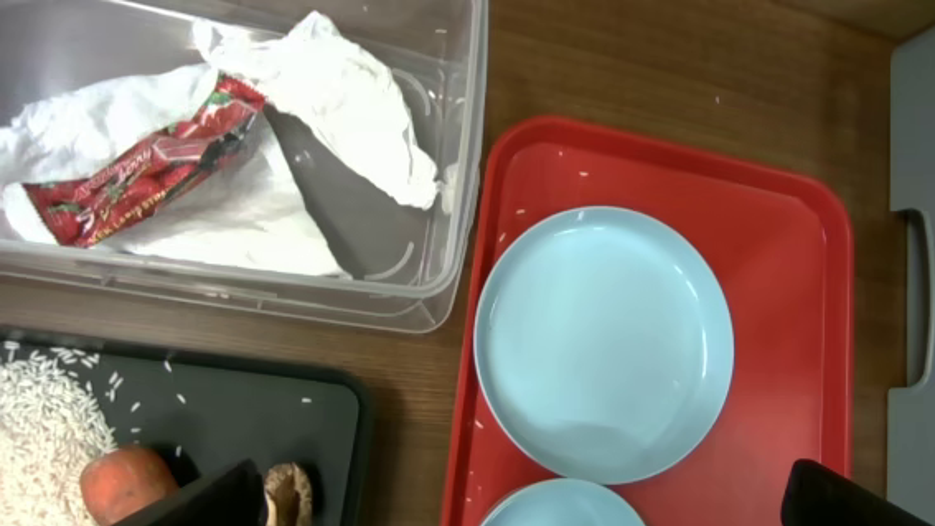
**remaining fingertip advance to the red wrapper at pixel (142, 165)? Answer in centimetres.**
21.3 centimetres.

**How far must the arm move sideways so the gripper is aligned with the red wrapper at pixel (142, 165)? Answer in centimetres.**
Left by 20.5 centimetres.

